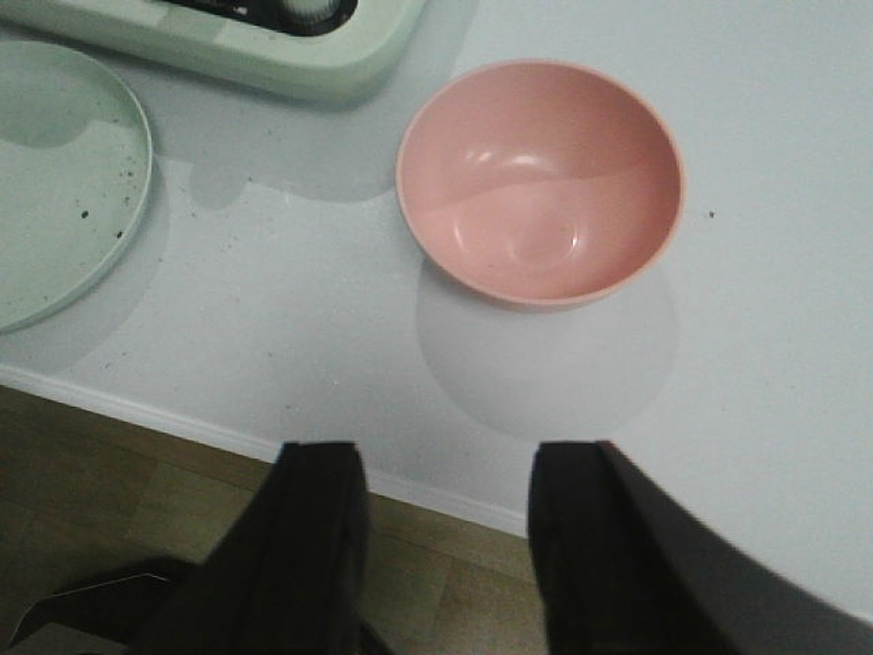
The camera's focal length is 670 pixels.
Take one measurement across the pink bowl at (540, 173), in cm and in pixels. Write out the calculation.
True span ≈ 13.3 cm
Edge pixels: (397, 182), (681, 182)
Apparent span = 681 − 397 = 284 px
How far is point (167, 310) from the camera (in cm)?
35.2
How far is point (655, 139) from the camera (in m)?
0.327
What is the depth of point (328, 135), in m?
0.394
